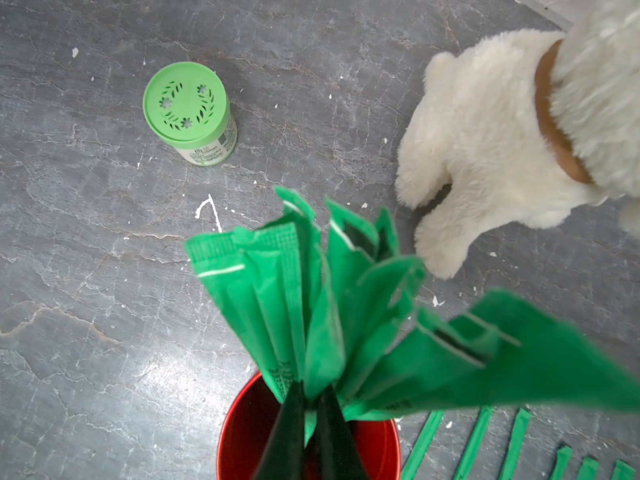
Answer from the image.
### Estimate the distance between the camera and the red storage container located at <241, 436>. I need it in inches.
Somewhere near 5.9 in.

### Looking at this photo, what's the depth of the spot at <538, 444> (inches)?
Maybe 10.0 in.

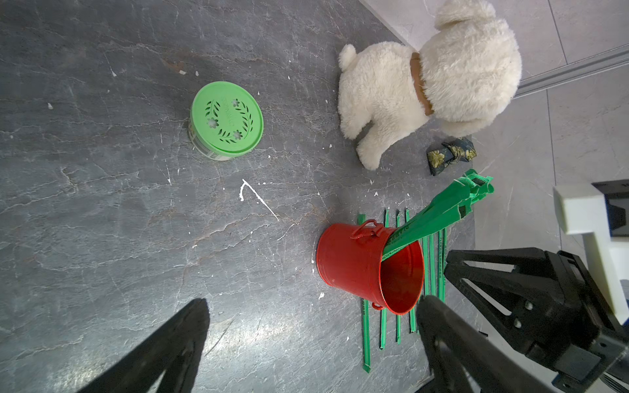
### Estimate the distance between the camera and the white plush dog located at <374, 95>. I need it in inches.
Somewhere near 12.6 in.

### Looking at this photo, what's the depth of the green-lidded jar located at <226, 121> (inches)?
Maybe 8.3 in.

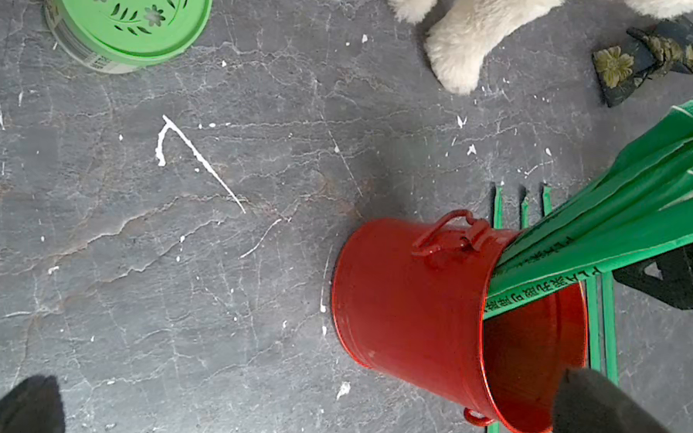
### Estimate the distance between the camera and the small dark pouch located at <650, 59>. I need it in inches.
Somewhere near 22.2 in.

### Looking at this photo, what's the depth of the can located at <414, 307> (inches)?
Maybe 11.2 in.

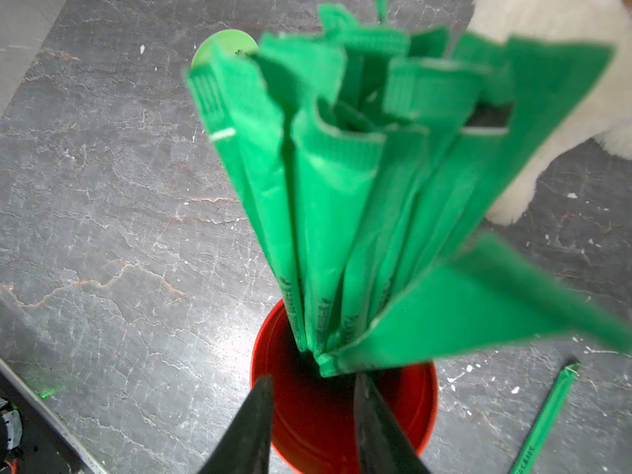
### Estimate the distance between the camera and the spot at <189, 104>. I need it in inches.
Somewhere near 11.7 in.

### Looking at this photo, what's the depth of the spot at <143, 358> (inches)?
Maybe 10.9 in.

